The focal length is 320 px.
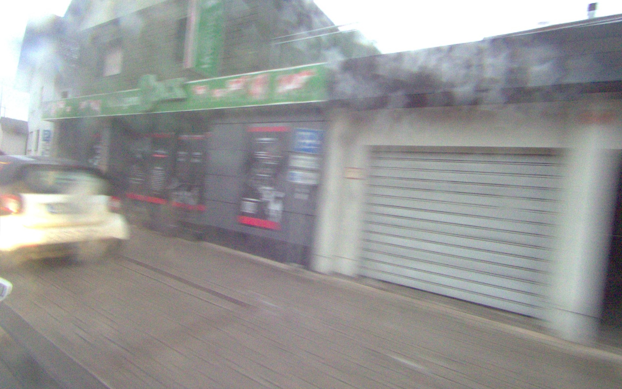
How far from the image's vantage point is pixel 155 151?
9720mm

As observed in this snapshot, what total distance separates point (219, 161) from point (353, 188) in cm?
325

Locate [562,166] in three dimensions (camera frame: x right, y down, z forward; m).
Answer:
(3.50, -0.49, 4.47)

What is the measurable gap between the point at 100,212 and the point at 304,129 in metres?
3.53

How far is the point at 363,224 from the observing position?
19.7ft

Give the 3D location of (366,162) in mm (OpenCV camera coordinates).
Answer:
(998, -720, 5857)

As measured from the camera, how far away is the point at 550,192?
4.63 meters

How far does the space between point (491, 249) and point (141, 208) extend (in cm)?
935

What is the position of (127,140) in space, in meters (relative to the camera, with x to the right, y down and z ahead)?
(-6.02, -1.97, 10.38)

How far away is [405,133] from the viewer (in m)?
5.46

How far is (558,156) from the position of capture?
460 centimetres

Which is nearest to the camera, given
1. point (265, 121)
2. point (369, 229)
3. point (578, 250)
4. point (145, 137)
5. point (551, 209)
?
point (578, 250)

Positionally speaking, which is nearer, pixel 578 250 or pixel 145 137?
pixel 578 250

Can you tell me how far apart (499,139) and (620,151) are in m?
1.37

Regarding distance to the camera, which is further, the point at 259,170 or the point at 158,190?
the point at 158,190

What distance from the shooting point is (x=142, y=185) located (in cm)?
1021

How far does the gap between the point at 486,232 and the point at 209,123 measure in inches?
271

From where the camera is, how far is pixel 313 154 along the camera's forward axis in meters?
5.71

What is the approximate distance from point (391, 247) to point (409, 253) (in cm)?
35

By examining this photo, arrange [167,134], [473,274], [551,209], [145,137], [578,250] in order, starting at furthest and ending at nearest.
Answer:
[145,137], [167,134], [473,274], [551,209], [578,250]

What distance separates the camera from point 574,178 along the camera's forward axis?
4.27 metres

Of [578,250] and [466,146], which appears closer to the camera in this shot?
[578,250]

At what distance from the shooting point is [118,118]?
954 centimetres
